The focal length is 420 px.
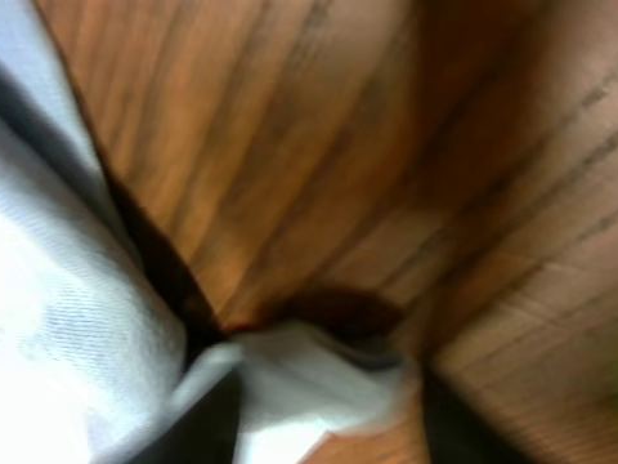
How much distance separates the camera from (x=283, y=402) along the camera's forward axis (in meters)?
0.090

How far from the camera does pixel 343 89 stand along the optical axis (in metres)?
0.058

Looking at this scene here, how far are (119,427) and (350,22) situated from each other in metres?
0.124

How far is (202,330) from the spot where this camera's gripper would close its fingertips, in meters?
0.034

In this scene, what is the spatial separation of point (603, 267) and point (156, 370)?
99 millimetres

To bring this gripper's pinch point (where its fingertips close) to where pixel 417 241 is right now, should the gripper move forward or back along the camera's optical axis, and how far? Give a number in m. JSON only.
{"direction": "back", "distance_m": 0.021}

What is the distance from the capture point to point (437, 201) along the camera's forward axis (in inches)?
2.65

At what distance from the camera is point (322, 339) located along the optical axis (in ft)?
0.296

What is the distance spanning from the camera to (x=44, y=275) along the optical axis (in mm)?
93

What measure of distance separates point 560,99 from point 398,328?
0.180 feet

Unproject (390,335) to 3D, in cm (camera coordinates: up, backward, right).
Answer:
(-2.3, -9.2, 1.8)

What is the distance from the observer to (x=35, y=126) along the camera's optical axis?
7.4cm

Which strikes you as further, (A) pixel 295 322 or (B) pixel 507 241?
(A) pixel 295 322

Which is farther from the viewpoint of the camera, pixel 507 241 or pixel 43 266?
pixel 43 266

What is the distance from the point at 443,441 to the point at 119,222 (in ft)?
0.234

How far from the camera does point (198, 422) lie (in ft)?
0.213

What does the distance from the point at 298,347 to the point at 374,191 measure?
4.0 centimetres

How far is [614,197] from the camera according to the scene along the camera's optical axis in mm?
60

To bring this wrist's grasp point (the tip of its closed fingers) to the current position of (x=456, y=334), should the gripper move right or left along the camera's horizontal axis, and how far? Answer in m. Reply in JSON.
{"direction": "right", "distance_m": 0.026}

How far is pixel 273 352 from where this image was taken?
0.295 feet

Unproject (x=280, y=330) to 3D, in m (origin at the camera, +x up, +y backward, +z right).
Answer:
(-0.022, -0.093, -0.006)

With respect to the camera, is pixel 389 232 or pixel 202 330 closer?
pixel 389 232

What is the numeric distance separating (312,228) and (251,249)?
14 millimetres

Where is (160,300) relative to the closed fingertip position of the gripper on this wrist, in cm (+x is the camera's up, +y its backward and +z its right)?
(1.9, -0.3, -3.9)

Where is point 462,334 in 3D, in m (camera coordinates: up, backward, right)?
(-0.022, -0.087, 0.033)
